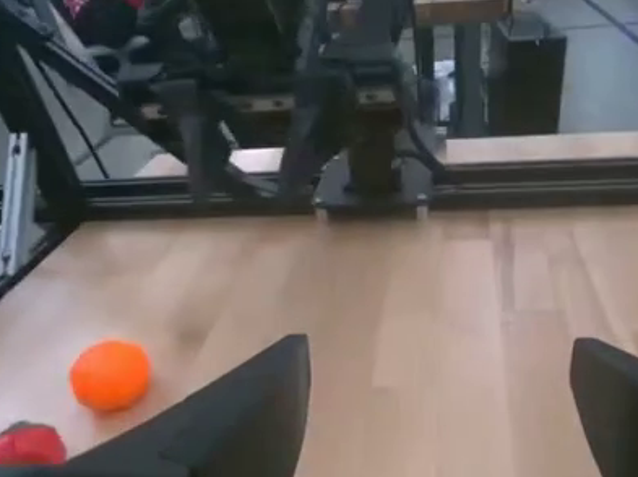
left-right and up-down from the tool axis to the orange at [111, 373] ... 204mm to the left; 129mm down
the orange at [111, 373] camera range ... 364mm
